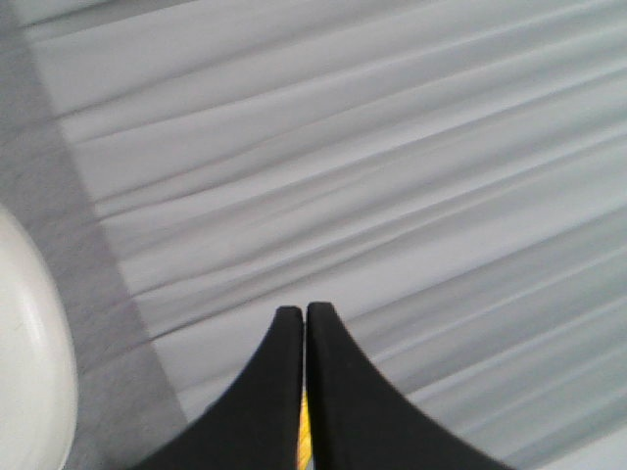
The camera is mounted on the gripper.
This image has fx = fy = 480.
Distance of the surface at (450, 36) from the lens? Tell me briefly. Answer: Close to 0.803 metres.
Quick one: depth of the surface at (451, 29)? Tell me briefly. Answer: It's 0.802 metres away.
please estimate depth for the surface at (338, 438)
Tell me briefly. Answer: It's roughly 0.065 metres from the lens.
